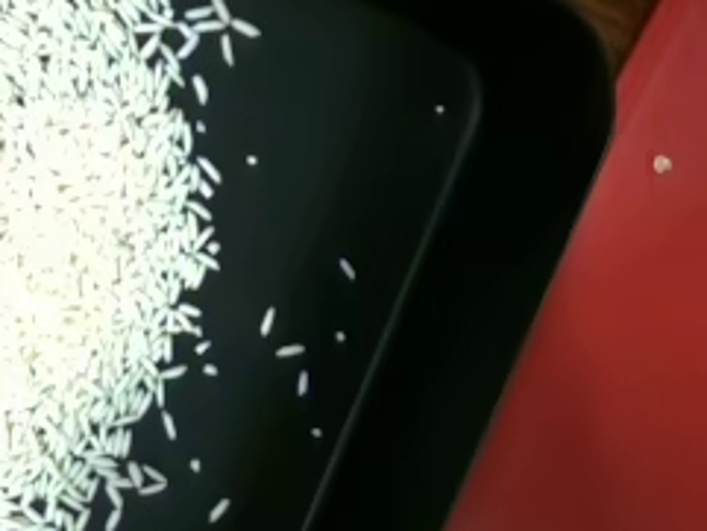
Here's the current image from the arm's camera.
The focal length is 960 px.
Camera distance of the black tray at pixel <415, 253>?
229 mm from the camera.

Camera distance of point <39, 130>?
194 mm from the camera.

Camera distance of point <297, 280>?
221 mm from the camera.

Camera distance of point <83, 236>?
202 mm from the camera.

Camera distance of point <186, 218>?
209 mm from the camera.

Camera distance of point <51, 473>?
214 mm from the camera.

